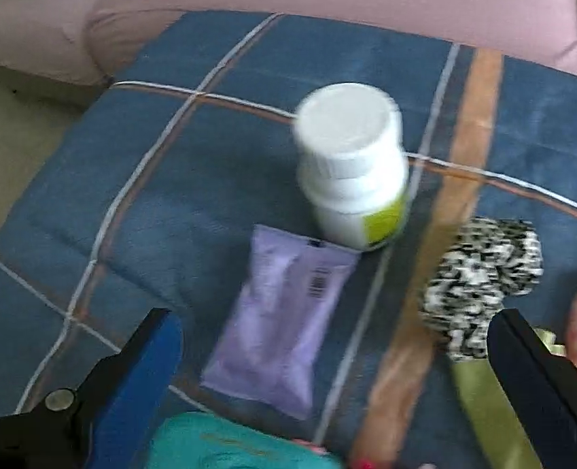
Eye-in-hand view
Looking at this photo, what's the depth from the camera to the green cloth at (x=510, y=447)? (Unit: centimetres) 17.1 cm or so.
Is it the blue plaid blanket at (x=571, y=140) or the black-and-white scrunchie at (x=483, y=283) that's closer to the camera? Pretty sure it's the black-and-white scrunchie.
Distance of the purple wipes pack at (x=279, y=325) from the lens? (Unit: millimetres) I'd say 228 mm.
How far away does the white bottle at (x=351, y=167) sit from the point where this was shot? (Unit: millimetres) About 187 mm from the camera.
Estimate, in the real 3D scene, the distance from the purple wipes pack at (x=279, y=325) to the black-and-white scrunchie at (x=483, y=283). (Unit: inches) My estimate is 4.5 in.
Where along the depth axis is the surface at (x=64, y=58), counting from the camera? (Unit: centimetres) Looks like 69.6 cm.
